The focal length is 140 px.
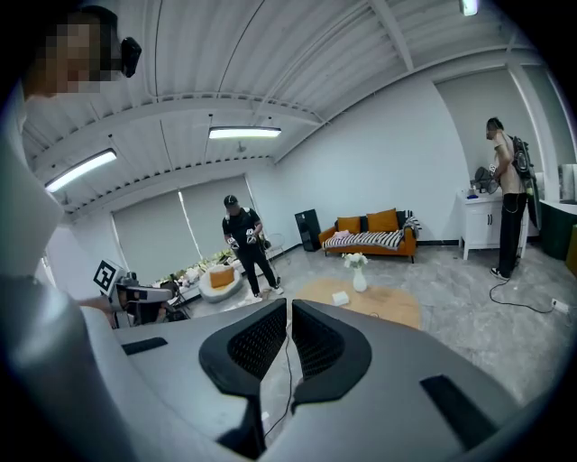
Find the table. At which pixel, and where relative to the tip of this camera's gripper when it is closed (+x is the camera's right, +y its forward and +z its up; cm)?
(383, 304), offset (61.8, 61.6, -41.3)

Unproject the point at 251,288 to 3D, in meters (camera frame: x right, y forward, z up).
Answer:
(-0.604, 2.068, -0.895)

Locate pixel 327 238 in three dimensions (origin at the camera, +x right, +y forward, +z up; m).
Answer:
(0.802, 2.795, -0.124)

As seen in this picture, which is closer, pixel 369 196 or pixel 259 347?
pixel 259 347

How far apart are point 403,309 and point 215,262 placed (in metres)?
3.510

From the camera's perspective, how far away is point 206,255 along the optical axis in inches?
116.66

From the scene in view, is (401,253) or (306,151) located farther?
(306,151)

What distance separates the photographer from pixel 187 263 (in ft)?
8.842

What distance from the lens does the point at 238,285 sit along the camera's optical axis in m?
2.578

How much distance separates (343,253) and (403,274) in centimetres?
129.7

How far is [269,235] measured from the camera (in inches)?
147.98

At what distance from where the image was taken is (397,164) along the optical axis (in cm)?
174.1

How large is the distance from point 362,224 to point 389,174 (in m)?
1.022

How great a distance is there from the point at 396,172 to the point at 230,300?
3.662m

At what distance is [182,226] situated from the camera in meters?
2.660

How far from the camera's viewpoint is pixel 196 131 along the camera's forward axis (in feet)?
5.256

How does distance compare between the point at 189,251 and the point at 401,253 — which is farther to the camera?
the point at 189,251

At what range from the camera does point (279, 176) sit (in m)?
3.927
